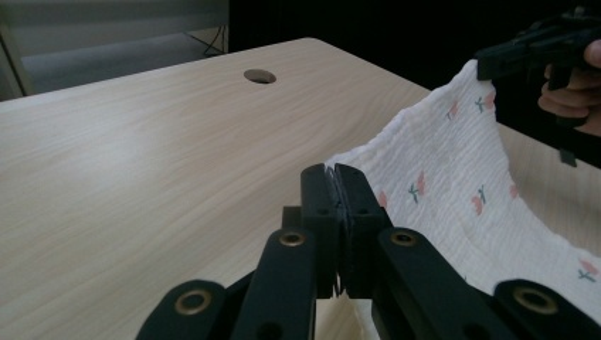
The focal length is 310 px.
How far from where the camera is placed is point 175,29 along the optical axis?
5.103 ft

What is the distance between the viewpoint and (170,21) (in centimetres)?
151.4

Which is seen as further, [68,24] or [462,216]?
[68,24]

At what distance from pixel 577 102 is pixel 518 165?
0.478 feet

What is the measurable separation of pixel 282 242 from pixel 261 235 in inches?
7.21

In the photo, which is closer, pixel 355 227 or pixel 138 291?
pixel 355 227

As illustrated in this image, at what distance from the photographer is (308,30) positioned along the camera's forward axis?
1.22 m

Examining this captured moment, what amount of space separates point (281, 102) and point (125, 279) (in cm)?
28.6

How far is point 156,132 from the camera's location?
0.32 meters

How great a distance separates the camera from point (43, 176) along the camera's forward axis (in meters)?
0.25

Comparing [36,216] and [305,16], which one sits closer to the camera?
[36,216]

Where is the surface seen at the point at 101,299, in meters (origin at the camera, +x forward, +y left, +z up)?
(0.188, 0.123, -0.080)

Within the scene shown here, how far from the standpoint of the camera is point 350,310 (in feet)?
0.71

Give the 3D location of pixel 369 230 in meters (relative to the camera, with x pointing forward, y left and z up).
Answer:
(0.077, -0.017, -0.015)

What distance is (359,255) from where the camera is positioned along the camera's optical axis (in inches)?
3.04

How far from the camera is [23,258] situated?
0.20m

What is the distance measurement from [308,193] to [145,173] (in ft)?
0.76

